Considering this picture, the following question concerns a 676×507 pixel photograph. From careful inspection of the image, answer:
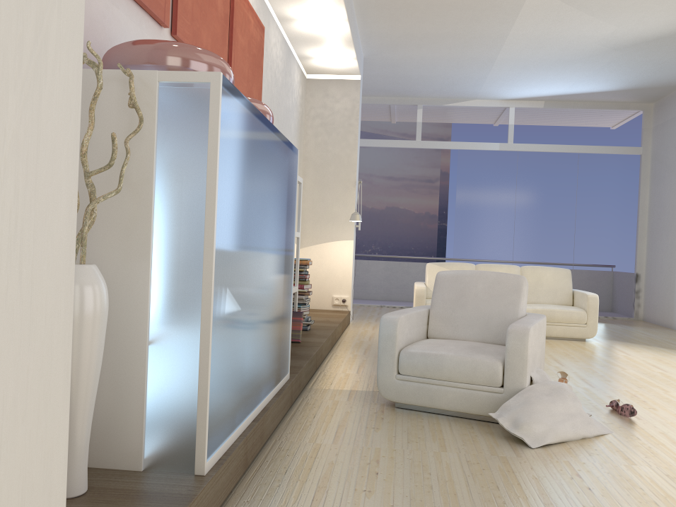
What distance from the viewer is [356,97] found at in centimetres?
819

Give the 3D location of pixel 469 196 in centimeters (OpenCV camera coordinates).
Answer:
(223, -97, 1060)

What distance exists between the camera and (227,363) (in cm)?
241

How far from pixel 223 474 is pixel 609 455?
1948 millimetres

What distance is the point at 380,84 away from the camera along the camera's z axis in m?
9.88

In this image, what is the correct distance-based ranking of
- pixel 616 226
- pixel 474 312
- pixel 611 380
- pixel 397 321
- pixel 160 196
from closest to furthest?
pixel 160 196, pixel 397 321, pixel 474 312, pixel 611 380, pixel 616 226

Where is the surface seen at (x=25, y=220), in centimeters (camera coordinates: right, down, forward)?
(-51, -5, 103)

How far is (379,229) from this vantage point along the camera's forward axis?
16499mm

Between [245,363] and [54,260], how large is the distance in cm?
165

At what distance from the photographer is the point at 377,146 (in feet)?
35.2

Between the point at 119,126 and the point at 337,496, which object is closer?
the point at 119,126

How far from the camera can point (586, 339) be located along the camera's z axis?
299 inches

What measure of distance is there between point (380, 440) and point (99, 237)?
5.77ft

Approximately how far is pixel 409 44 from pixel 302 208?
2.47 m

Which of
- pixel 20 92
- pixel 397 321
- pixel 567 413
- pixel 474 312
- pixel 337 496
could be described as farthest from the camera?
pixel 474 312

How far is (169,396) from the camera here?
2189 mm

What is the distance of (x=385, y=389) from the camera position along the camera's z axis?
3.88 metres

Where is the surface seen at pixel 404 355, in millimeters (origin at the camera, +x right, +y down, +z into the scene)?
(405, 624, 3830)

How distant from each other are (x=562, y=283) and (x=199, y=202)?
670cm

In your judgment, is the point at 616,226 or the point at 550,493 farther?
the point at 616,226

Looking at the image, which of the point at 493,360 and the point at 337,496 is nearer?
the point at 337,496

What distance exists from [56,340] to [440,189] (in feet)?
57.7

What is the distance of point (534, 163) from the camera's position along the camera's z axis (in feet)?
34.4
